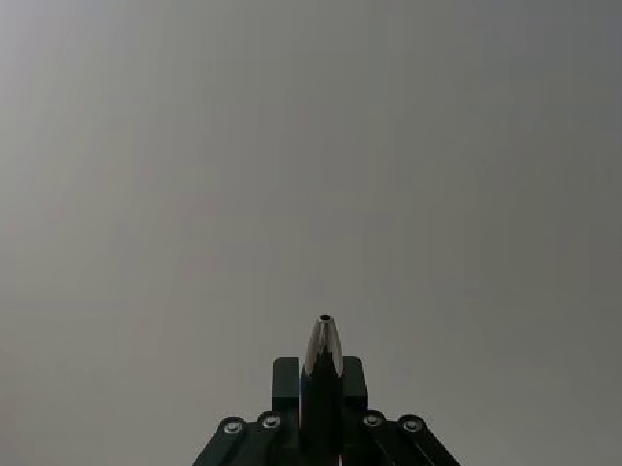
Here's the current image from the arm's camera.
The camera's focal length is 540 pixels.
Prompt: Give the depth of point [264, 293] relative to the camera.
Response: 396 mm or so.

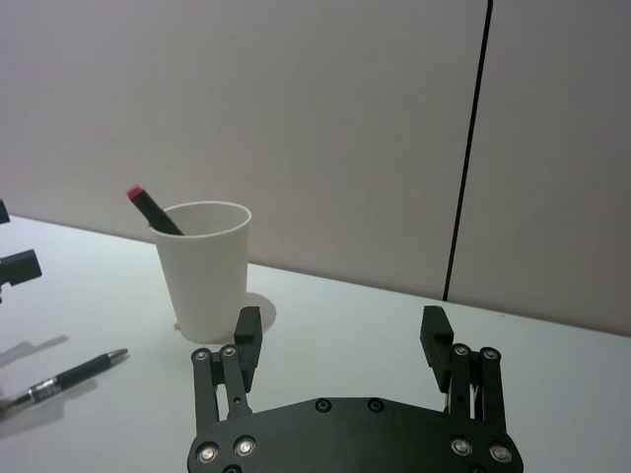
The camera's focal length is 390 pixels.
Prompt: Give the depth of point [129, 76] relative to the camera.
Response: 474 mm or so.

